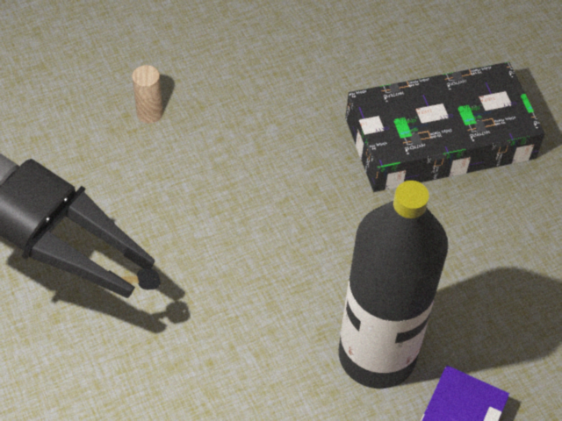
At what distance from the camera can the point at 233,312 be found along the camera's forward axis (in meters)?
1.300

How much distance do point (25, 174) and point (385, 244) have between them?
38.6cm

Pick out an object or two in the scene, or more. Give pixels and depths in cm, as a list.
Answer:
- box (443, 125): 139.2 cm
- bottle (392, 288): 107.3 cm

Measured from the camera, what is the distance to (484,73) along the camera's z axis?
144.1cm

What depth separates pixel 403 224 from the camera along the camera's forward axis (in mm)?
1032

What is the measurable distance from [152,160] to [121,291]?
0.949 feet

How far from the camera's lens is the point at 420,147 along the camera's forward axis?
54.02 inches

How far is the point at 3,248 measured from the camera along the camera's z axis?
133.9 centimetres

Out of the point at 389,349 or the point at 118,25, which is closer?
the point at 389,349

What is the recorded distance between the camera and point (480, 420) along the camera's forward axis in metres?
1.206

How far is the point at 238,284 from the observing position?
4.334 ft

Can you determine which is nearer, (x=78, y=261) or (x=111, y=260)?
(x=78, y=261)

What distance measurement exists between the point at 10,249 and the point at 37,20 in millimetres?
362

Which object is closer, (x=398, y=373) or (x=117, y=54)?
(x=398, y=373)

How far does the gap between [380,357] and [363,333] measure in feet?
0.138

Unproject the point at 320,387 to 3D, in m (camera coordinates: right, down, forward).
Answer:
(0.043, 0.193, 1.252)

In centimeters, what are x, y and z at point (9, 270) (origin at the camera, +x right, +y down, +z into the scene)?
(-31.4, 6.9, 132.2)

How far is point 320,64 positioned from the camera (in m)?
1.511
